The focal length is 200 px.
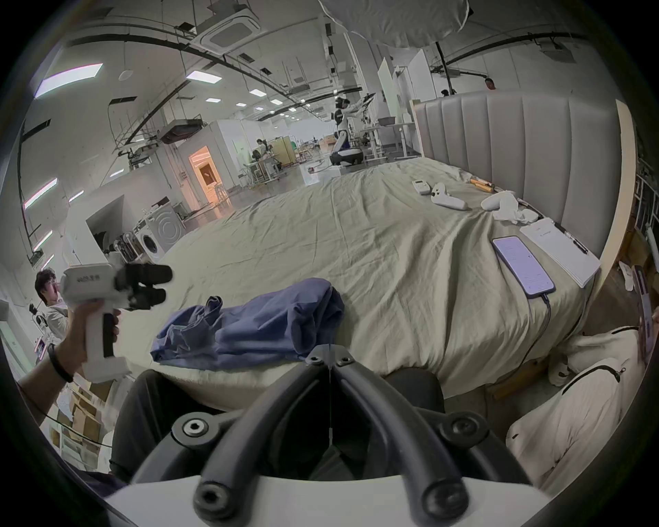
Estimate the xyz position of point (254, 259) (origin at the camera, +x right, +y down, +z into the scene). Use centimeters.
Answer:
(-22.0, -1.1, 54.3)

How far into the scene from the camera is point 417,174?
29.82 inches

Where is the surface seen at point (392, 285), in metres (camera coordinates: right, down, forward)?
(0.107, 0.039, 0.323)

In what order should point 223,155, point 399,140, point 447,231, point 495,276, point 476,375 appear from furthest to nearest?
point 223,155 → point 399,140 → point 447,231 → point 495,276 → point 476,375

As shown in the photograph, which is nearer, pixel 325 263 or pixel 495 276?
pixel 495 276

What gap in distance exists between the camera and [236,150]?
6042mm

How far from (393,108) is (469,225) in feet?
13.73

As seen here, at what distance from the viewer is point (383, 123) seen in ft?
9.79

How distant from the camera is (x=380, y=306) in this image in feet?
0.97

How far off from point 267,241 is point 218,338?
1.296ft

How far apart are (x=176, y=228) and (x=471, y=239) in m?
3.36

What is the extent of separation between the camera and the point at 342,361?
8.7 cm

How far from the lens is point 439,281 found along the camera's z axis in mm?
294

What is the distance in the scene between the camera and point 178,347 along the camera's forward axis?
0.30 meters

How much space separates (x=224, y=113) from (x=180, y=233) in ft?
21.07

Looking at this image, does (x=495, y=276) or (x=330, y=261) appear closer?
(x=495, y=276)

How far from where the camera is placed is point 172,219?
228.0cm

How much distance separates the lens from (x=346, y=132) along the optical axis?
349.8 centimetres

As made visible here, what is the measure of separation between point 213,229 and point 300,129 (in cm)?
702.1

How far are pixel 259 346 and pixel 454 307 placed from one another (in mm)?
299

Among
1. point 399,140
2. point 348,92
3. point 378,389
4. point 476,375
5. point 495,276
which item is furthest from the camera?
point 348,92

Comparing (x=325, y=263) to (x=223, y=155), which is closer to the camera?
(x=325, y=263)

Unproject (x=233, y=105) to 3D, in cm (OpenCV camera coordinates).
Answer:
(-372.2, -613.6, 529.9)
